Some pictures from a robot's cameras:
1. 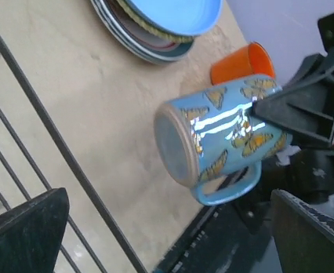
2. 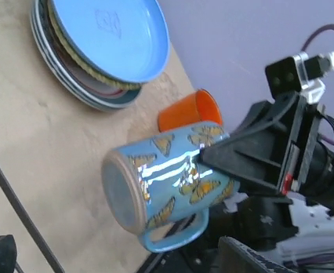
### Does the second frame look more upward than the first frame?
yes

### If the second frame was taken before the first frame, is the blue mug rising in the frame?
yes

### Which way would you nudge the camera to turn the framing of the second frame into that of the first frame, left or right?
left

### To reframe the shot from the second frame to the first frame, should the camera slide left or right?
left

